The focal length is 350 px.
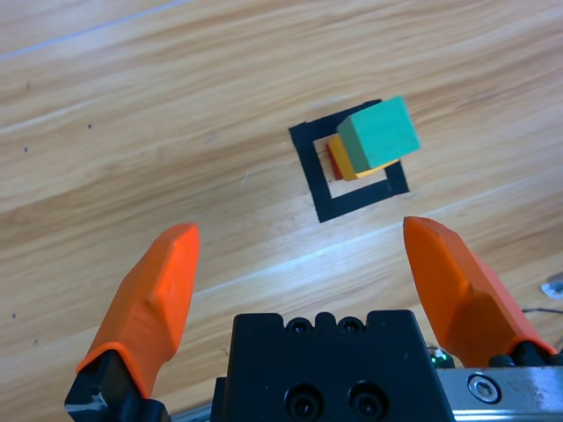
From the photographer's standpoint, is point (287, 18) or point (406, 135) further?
point (287, 18)

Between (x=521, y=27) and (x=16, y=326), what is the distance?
23.99 inches

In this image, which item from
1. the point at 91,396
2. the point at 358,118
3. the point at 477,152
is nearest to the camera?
the point at 91,396

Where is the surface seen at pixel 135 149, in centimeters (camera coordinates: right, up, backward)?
(-14.6, 6.5, -34.7)

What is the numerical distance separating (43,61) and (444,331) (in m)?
0.413

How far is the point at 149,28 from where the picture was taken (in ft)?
1.125

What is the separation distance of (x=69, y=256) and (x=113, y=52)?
0.687 feet

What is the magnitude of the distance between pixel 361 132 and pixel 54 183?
300mm

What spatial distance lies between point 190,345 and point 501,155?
0.388 meters

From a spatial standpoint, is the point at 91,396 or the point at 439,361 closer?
the point at 91,396

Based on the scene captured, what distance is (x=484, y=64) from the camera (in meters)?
0.364

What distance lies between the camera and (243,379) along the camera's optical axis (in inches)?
2.63

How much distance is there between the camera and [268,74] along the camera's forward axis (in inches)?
13.84

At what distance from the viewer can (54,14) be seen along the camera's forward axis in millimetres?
337

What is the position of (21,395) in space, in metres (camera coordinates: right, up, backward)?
(-0.264, -0.185, -0.349)

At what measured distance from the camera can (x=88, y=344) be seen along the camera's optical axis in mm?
351

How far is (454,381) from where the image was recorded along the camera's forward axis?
70 millimetres

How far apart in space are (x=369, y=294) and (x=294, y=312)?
3.25 inches

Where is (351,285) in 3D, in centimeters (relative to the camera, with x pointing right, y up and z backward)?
(7.5, -7.6, -36.6)

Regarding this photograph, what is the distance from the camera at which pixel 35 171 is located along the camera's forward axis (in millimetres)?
342

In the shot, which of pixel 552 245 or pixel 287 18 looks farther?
pixel 552 245

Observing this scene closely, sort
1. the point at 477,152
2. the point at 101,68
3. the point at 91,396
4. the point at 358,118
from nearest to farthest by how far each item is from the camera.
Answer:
the point at 91,396
the point at 358,118
the point at 101,68
the point at 477,152

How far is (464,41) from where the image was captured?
1.185 ft
